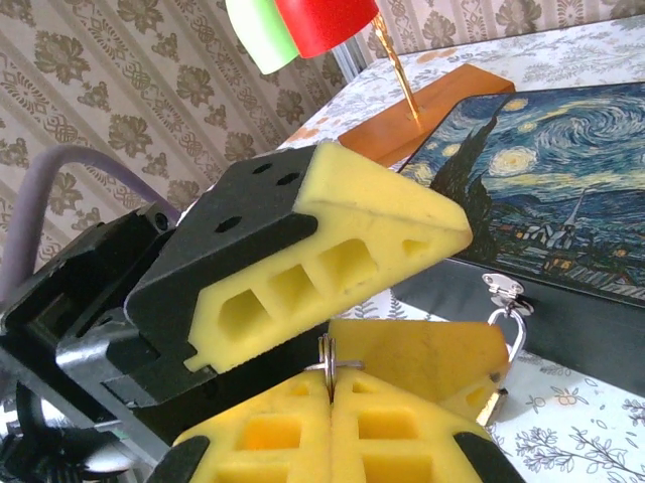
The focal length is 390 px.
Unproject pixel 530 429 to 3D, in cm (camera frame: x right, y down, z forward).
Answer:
(11.9, 10.9, 22.6)

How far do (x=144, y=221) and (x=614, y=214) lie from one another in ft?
0.71

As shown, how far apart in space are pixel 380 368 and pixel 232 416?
57 millimetres

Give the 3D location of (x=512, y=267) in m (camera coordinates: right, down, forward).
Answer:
(0.099, 0.014, 0.206)

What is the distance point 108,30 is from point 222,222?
0.67 metres

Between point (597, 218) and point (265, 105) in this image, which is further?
point (265, 105)

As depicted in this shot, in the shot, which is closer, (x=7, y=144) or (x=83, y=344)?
(x=83, y=344)

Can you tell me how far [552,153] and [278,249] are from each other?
0.797ft

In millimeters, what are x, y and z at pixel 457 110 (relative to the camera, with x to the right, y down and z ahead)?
(116, -116, 345)

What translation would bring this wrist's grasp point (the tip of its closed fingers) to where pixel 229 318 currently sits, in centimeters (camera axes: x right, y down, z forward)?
(-2.0, -2.0, -1.5)

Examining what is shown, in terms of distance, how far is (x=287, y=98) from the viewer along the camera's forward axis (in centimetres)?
79.8

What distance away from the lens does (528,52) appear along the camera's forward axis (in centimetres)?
53.4

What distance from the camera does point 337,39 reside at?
0.34 meters

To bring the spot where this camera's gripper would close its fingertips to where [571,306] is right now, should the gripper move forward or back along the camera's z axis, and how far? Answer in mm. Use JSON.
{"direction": "forward", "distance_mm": 98}

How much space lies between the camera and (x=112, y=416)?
88mm

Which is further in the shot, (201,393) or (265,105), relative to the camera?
(265,105)

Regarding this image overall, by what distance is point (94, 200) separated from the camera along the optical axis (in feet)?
2.05

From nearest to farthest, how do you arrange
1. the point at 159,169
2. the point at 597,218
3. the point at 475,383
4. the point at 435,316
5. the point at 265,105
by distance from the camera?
the point at 475,383 < the point at 597,218 < the point at 435,316 < the point at 159,169 < the point at 265,105

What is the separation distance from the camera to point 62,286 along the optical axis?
91 mm

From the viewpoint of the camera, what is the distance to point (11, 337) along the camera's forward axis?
0.08 m

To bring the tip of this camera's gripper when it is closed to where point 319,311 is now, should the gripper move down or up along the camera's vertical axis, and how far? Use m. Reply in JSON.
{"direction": "up", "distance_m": 0.022}

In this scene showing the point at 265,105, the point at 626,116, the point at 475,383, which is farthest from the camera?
the point at 265,105

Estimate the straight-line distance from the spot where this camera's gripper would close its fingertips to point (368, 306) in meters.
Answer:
0.26

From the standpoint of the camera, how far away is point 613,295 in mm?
172

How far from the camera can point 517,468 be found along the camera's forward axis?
0.22 meters

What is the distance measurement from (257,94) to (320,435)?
0.77 meters

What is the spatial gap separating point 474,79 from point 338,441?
54.5 centimetres
